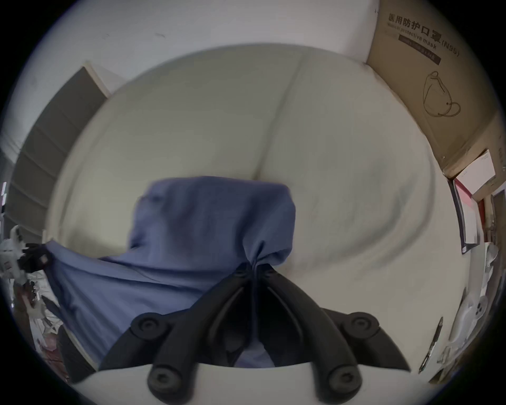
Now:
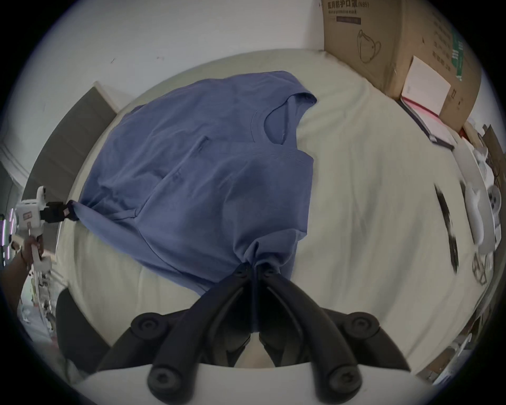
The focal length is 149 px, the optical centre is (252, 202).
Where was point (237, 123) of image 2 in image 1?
hidden
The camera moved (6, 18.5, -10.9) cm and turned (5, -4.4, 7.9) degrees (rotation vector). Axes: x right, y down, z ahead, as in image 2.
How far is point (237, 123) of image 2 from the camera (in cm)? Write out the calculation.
Match in image 1: hidden, so can't triangulate
Depth ≈ 20.8 cm
